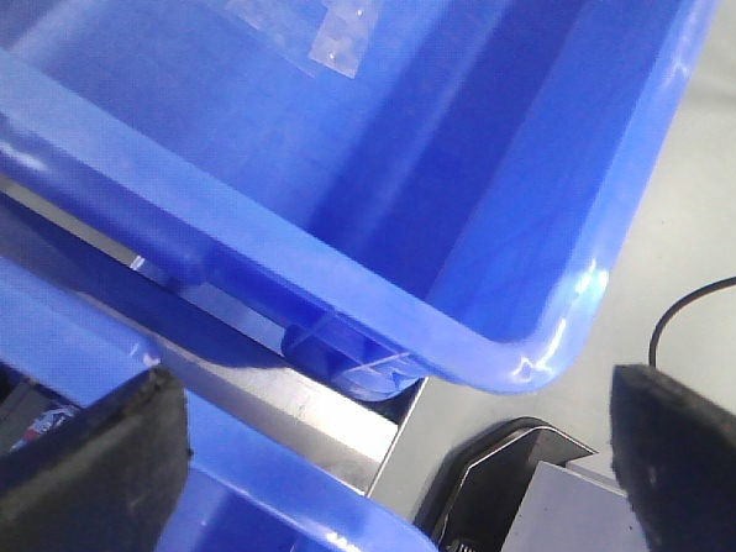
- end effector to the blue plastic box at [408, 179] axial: 24.6 centimeters.
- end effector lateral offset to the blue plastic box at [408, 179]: 1.1 centimeters to the right.
